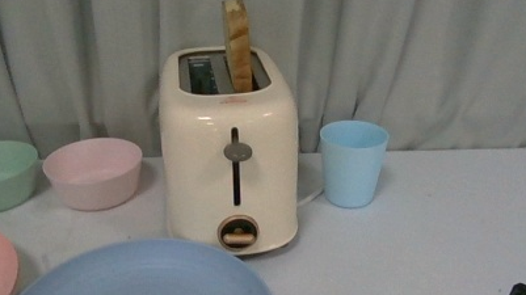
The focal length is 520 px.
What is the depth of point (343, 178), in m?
0.586
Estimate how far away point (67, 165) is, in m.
0.652
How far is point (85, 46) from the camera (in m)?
0.626
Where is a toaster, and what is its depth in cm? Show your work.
Position in the image: (230, 143)
Edge pixels: (161, 150), (297, 150)
Size in the image = 297 - 161 = 136 px
Physical size ≈ 12.6 cm
Distance from the camera = focal length * physical size / size in the image = 520 * 12.6 / 136 = 48.2 cm
